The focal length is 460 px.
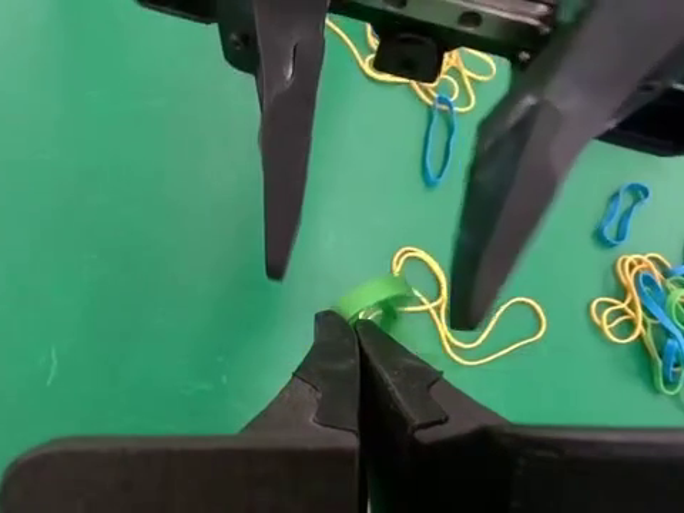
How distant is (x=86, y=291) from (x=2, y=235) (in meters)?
0.059

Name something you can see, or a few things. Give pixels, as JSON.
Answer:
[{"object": "green rubber band", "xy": [372, 301]}]

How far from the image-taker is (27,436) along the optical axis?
0.220m

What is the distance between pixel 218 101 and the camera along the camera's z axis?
0.326 meters

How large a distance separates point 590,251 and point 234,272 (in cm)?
28.0

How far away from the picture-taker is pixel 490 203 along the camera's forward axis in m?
0.110

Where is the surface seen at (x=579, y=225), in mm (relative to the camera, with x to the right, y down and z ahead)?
(190, -25, 385)

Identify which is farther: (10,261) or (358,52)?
(358,52)

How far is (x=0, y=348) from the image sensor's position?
9.06 inches

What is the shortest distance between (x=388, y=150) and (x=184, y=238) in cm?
16.7

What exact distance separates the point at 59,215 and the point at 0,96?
95 mm

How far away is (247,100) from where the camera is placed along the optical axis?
13.15 inches

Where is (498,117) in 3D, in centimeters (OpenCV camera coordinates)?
(4.2, -3.7, 12.8)

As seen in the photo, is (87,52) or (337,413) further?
(87,52)

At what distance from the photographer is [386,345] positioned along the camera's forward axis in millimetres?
90

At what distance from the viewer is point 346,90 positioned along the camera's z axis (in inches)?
14.36

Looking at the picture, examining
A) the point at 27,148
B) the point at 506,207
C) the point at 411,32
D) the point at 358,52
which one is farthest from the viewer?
the point at 358,52

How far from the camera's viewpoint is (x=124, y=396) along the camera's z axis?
240 millimetres
